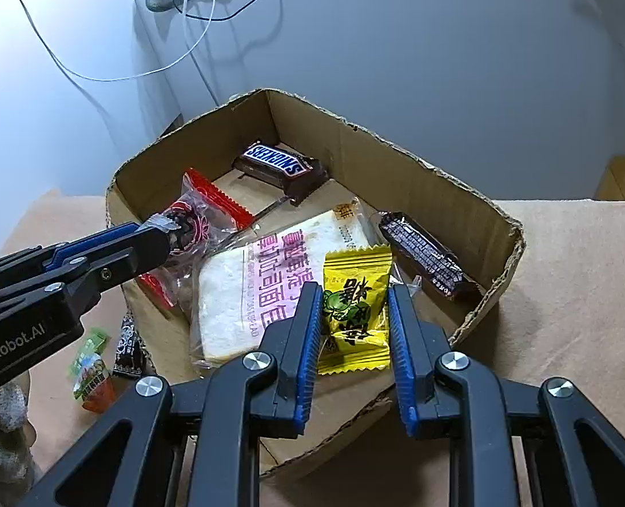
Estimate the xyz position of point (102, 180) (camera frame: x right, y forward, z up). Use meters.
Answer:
(-0.394, 0.560, 0.119)

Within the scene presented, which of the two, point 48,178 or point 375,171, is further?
point 48,178

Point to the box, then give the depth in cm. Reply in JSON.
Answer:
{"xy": [406, 159], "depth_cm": 19.2}

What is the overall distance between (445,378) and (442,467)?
4.38 inches

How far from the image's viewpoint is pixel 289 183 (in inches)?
10.51

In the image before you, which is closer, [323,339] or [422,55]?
[323,339]

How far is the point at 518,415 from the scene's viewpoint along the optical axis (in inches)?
2.46

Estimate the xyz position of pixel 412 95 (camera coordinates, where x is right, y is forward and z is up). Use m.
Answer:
(0.175, 0.563, 0.280)

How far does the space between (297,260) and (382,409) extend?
0.10 metres

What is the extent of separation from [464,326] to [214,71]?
0.69 m

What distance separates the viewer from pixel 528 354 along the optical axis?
0.16 metres

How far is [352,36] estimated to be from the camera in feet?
1.66

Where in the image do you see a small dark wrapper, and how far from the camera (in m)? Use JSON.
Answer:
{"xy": [128, 350], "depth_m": 0.216}

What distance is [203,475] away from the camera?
50mm

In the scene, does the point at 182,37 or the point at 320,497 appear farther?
the point at 182,37

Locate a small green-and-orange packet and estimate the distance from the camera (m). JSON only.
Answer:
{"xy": [91, 367], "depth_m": 0.201}

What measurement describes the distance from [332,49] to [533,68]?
0.36 meters

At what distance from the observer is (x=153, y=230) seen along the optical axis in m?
0.15

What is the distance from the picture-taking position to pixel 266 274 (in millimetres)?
191

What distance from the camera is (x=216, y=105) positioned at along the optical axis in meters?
0.70
